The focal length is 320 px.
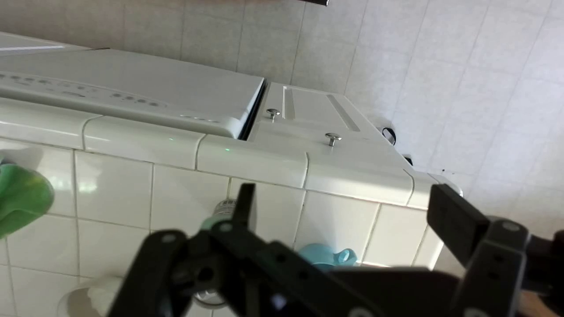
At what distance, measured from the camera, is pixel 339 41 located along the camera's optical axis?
4.057 ft

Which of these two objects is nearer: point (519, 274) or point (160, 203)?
point (519, 274)

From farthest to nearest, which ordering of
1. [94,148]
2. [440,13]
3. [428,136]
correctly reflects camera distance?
1. [428,136]
2. [440,13]
3. [94,148]

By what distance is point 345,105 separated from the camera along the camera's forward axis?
1.044m

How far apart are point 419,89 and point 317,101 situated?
524mm

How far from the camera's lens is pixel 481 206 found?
4.908 feet

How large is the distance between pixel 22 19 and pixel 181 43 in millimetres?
591

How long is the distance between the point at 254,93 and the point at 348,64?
1.755ft

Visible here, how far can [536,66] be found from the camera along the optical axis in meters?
1.265

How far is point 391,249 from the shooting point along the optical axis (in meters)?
0.518

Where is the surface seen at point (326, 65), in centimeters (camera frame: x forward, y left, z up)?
(127.0, -17.0, 36.7)

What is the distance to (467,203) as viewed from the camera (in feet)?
0.442

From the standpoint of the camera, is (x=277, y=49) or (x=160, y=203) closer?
(x=160, y=203)

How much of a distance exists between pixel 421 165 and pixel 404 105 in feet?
0.946

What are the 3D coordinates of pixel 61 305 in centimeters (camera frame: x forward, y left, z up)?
(48.6, 33.2, -22.0)

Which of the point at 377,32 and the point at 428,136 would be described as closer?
the point at 377,32

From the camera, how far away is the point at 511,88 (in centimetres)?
129.8

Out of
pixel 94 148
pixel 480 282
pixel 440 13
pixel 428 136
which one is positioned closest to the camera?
pixel 480 282

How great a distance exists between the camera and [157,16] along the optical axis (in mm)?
1205

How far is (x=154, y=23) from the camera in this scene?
121.6 centimetres

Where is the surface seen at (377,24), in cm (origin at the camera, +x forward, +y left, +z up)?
(121.4, -35.4, 50.4)

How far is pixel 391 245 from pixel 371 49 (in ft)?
3.075

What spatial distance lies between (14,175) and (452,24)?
1.367 metres
